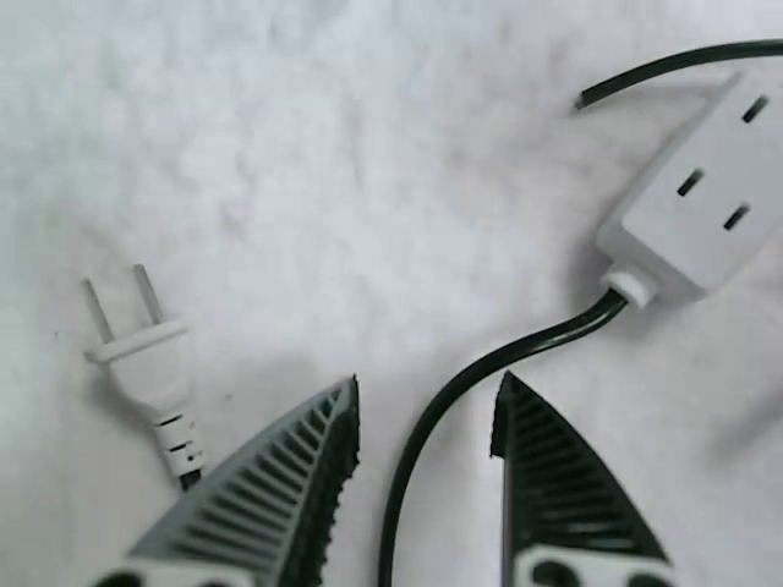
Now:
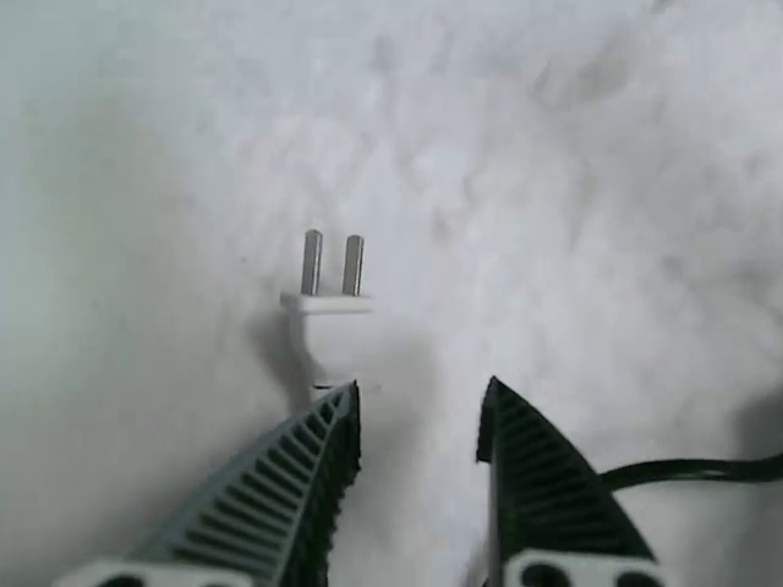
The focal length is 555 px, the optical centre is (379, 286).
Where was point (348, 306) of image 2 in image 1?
[156, 335]
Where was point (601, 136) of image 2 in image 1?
[344, 66]
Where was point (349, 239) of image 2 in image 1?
[141, 270]
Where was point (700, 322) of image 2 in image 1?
[503, 203]
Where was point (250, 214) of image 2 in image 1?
[47, 287]
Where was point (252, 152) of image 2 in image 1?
[27, 227]
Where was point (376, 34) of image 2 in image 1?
[98, 64]
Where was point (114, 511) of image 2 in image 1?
out of view
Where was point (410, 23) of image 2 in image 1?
[126, 39]
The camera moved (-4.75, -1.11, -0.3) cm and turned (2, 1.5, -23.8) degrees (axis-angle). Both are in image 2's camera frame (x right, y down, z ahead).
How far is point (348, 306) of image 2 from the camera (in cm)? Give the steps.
Match in image 1: (156, 335)
Lens distortion: small
Without the rotation = (156, 335) rotated by (-2, -1.5, 23.8) degrees = (134, 256)
Disparity in x = 134 − 348 = -214 px
Pixels from centre = 134 − 379 = -245 px
Depth = (focal length × move right − pixels from centre × move ahead) / disparity = (555 × (-4.75) − (-245) × (-0.3)) / (-214) = (-2636.25 − 73.5) / (-214) = -2709.75 / (-214) = 12.7 cm
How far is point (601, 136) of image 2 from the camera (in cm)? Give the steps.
Match in image 1: (344, 66)
Lens distortion: small
Without the rotation = (344, 66) rotated by (-2, -1.5, 23.8) degrees = (417, 89)
Disparity in x = 417 − 601 = -184 px
Pixels from centre = 417 − 379 = 38 px
Depth = (focal length × move right − pixels from centre × move ahead) / disparity = (555 × (-4.75) − 38 × (-0.3)) / (-184) = (-2636.25 − (-11.4)) / (-184) = -2624.85 / (-184) = 14.3 cm
